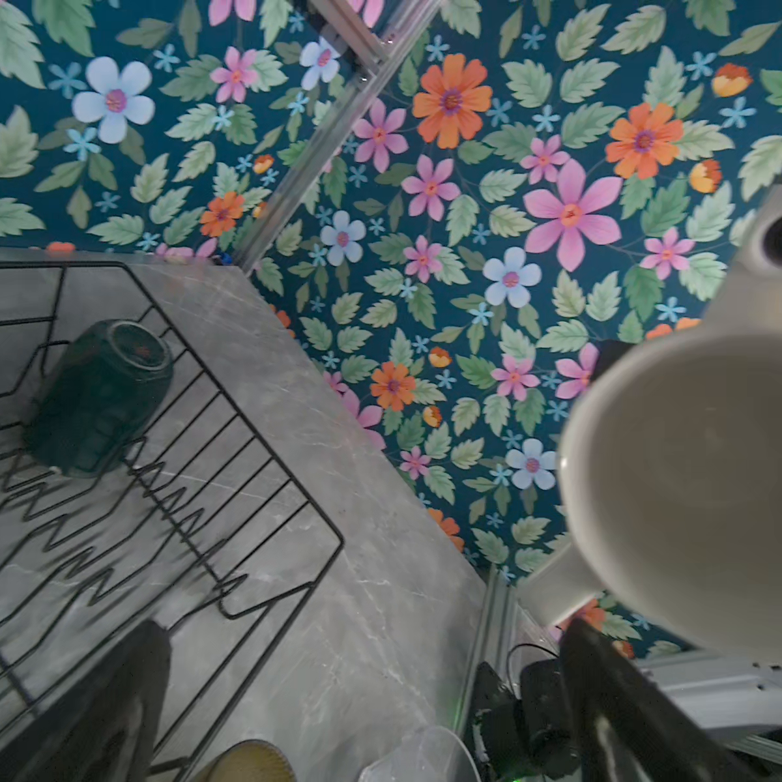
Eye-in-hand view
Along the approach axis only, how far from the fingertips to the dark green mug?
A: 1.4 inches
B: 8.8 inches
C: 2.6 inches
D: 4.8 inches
B
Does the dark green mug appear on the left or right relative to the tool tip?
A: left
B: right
A
